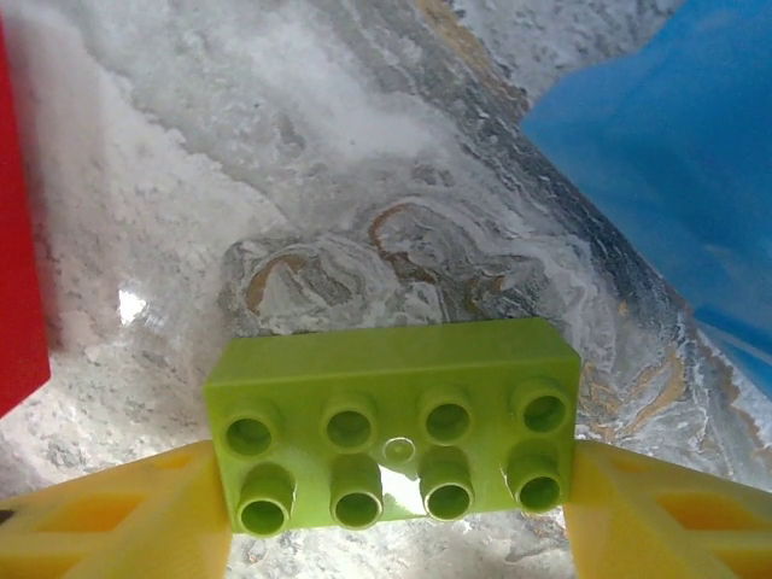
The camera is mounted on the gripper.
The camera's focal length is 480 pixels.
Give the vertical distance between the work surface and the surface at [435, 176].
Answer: 0.0 cm
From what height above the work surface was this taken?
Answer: 8.9 cm
